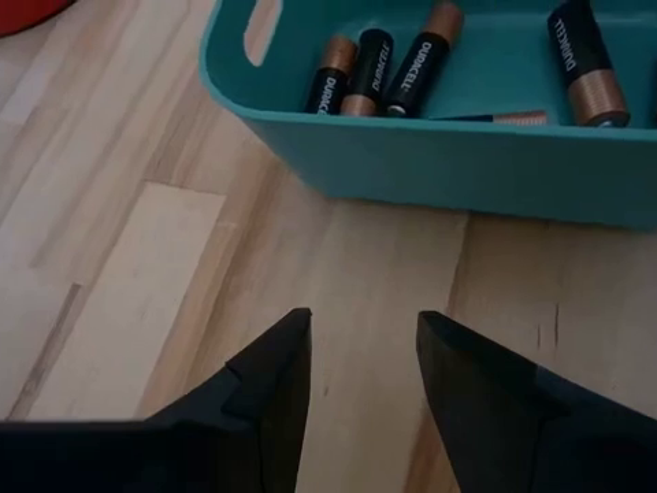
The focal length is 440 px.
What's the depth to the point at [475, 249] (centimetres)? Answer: 14.8 centimeters
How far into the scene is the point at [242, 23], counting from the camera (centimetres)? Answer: 14.3 centimeters
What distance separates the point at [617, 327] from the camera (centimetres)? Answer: 12.9 centimeters
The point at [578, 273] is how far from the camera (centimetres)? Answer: 13.7 centimeters
